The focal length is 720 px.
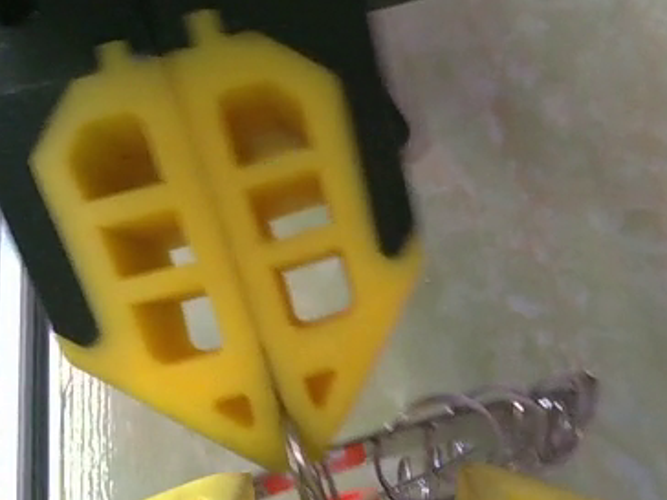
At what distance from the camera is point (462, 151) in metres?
0.311

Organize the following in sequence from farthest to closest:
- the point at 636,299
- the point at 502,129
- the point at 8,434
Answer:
the point at 502,129 → the point at 636,299 → the point at 8,434

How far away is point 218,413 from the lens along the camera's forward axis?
99mm

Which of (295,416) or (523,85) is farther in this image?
(523,85)

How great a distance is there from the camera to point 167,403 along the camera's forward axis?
3.88 inches

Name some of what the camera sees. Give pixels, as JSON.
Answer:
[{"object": "keyring", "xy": [338, 489]}]

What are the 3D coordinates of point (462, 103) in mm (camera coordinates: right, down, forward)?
(58, -66, 320)

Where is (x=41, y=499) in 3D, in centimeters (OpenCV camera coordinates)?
(-10.4, 8.8, 25.6)

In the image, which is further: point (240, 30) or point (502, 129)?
point (502, 129)

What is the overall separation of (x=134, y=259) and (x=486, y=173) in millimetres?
233

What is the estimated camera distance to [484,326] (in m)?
0.280

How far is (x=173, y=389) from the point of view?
9.8 cm

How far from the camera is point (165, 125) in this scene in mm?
88

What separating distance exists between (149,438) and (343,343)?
0.186 meters

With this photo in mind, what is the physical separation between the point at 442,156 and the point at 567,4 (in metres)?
0.109

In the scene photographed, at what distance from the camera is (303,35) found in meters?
0.087

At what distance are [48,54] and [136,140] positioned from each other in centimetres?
1.5

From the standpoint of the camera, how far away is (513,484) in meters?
0.084
